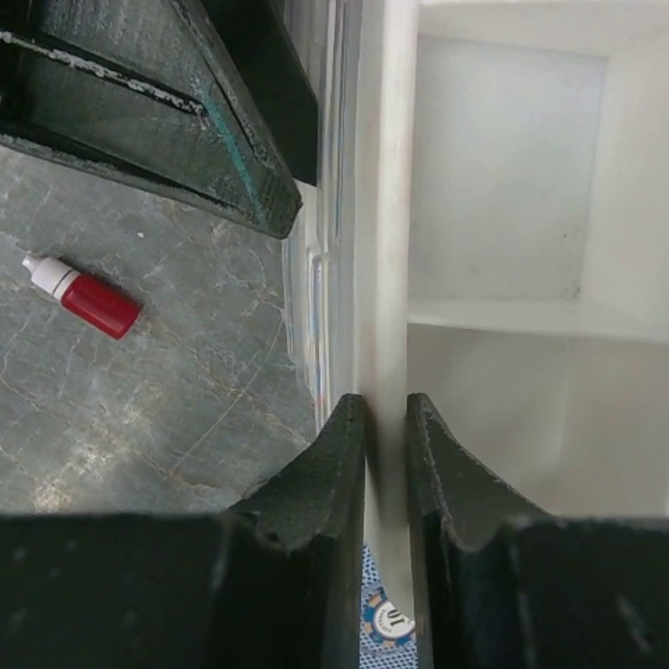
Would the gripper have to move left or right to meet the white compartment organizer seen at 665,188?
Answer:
Right
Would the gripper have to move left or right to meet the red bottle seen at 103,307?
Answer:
Left
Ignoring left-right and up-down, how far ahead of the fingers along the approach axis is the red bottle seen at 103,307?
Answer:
12 cm
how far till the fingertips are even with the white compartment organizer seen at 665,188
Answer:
9 cm
